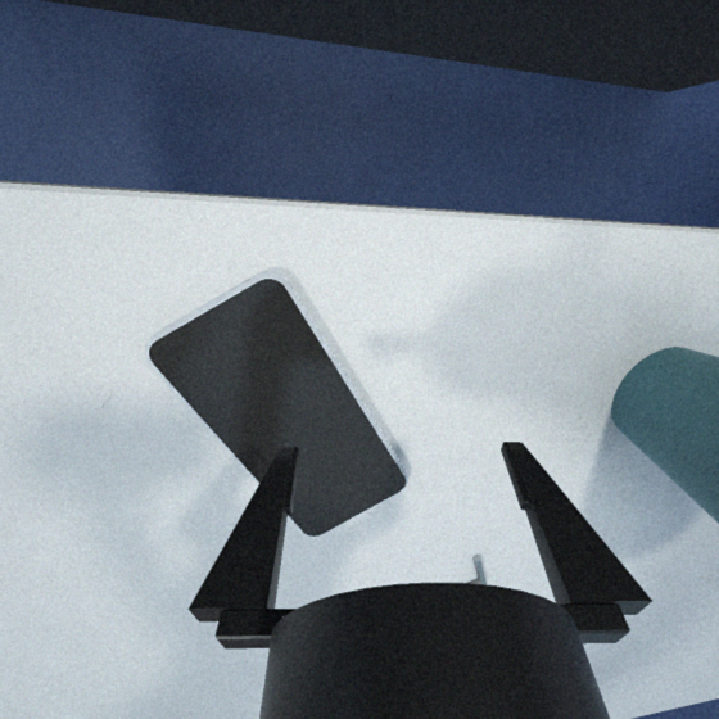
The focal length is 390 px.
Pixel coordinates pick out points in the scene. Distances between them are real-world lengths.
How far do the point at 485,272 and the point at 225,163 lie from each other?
30.66 inches

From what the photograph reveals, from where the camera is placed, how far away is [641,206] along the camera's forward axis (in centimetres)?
101.0

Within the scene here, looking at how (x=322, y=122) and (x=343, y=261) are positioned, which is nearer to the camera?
(x=343, y=261)

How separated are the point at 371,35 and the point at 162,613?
2.871 ft

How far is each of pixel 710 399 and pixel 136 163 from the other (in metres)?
0.932

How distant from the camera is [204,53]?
0.724 m

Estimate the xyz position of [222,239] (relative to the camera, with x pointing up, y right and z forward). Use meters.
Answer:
(0.050, -0.057, 0.165)

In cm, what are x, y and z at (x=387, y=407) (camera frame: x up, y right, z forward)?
(-2.6, 1.5, 21.4)

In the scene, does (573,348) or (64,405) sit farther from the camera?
(573,348)

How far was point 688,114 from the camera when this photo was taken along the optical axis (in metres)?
0.938

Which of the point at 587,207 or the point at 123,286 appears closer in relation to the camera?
the point at 123,286

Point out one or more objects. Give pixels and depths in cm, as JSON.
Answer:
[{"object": "phone", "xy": [279, 398], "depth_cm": 19.0}]

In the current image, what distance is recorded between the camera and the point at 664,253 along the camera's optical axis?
0.208 meters

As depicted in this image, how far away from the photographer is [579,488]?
270 millimetres

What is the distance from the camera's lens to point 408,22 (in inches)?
25.04

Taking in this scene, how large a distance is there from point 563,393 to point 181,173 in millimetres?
835

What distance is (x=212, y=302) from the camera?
168 mm

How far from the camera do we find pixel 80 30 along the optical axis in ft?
2.231
